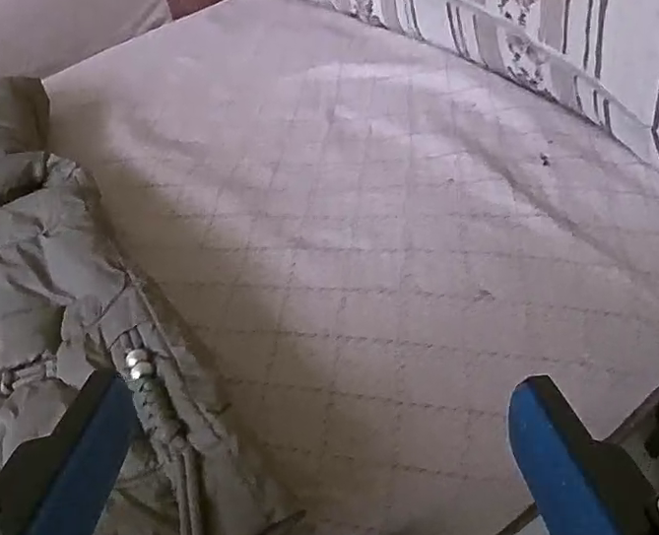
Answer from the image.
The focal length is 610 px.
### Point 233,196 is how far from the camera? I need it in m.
About 0.441 metres.

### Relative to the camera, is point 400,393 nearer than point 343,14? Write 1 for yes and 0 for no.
1

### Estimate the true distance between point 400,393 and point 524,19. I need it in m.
About 0.311 metres.

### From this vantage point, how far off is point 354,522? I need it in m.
About 0.259 metres.

